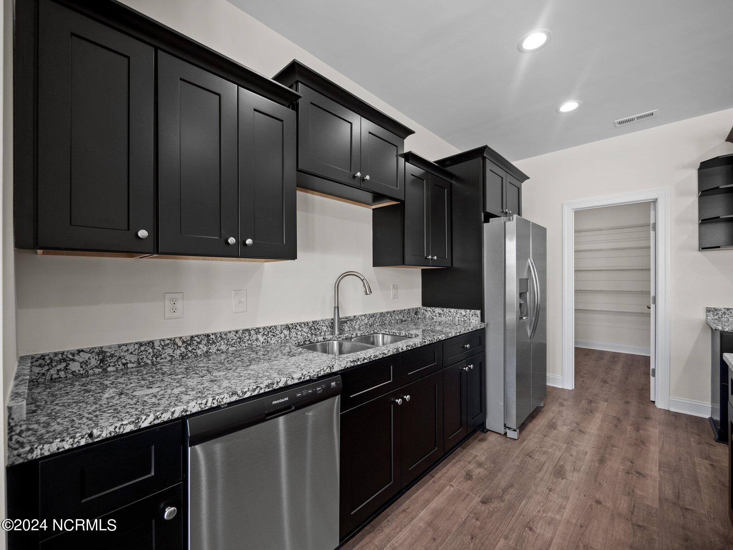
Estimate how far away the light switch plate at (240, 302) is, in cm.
164.0
